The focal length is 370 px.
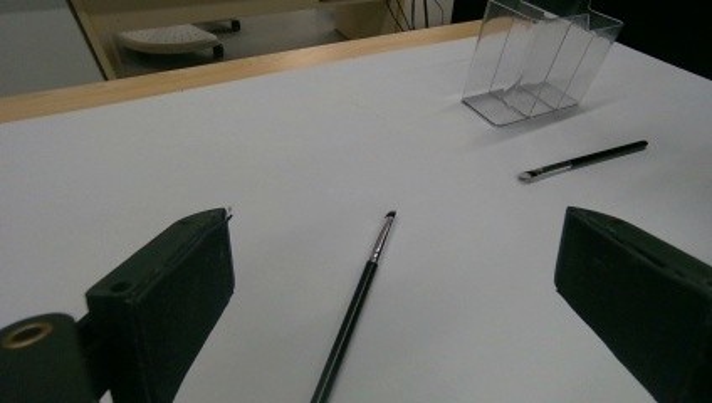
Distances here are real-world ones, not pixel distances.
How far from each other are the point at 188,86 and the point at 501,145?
0.345 m

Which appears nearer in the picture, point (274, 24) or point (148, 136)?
point (148, 136)

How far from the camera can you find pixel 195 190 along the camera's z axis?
27.2 cm

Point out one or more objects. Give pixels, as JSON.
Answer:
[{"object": "clear plastic organizer", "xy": [541, 68]}]

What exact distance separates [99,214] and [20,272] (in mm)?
54

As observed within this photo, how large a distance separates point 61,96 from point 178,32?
5.034 feet

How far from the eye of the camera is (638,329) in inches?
2.80

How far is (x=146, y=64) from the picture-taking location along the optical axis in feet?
5.483

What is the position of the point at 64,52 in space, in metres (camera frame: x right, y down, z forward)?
(-0.899, -0.458, 1.114)

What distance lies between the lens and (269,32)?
1.978 meters

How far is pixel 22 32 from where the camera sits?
3.416 feet

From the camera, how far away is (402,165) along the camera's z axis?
12.07 inches

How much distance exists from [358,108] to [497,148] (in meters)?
0.139

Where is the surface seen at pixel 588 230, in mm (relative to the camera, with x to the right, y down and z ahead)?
(53, 7, 83)

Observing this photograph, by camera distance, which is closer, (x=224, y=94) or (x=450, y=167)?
(x=450, y=167)

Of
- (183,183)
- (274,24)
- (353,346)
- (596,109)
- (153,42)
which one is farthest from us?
(274,24)

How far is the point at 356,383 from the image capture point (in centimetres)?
18.1

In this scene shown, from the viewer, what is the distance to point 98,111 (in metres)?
0.338
